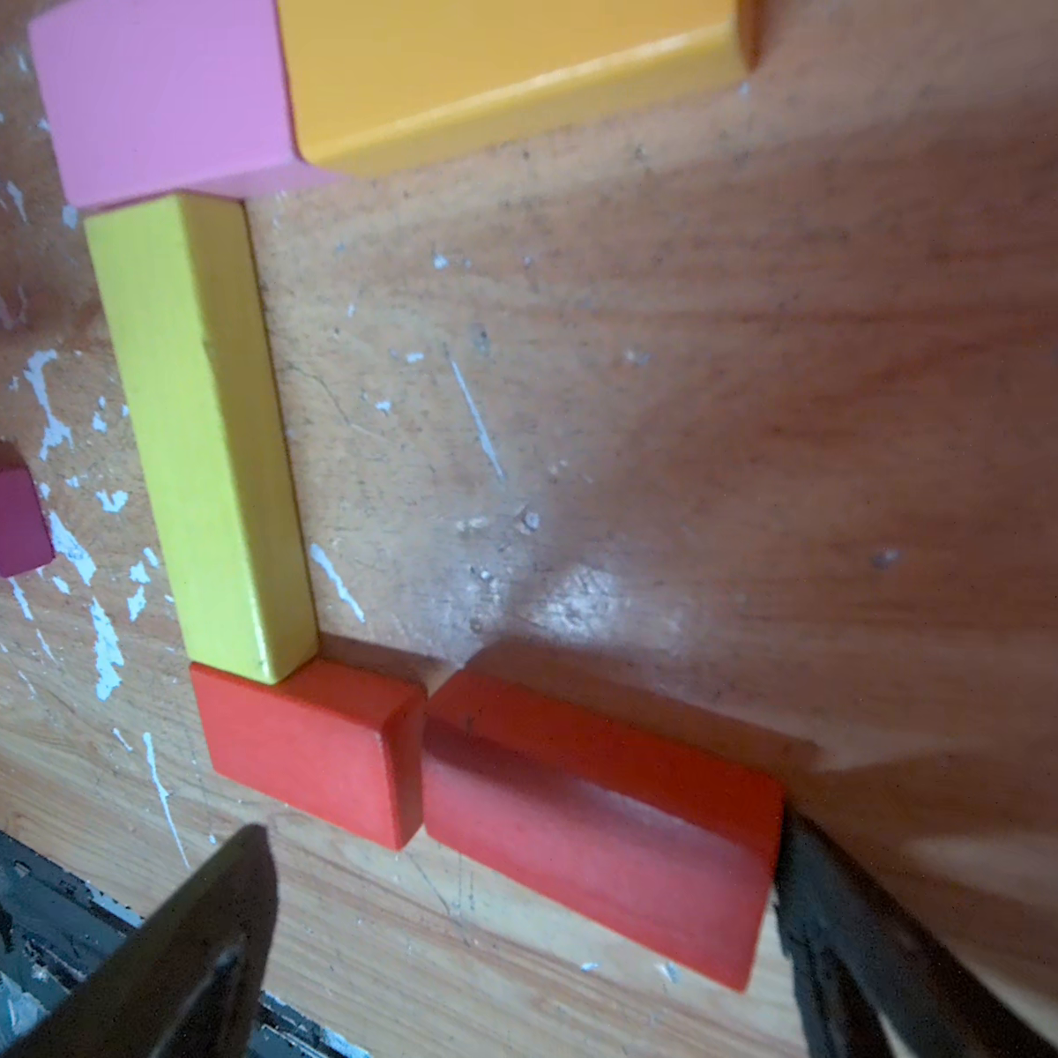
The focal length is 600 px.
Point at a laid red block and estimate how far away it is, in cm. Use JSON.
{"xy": [639, 828], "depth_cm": 9.2}
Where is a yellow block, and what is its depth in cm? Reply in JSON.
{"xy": [168, 248], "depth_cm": 10.9}
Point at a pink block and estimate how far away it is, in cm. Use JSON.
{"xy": [163, 85], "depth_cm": 9.7}
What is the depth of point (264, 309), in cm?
12.1
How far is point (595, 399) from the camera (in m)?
0.094
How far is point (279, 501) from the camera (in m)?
0.126
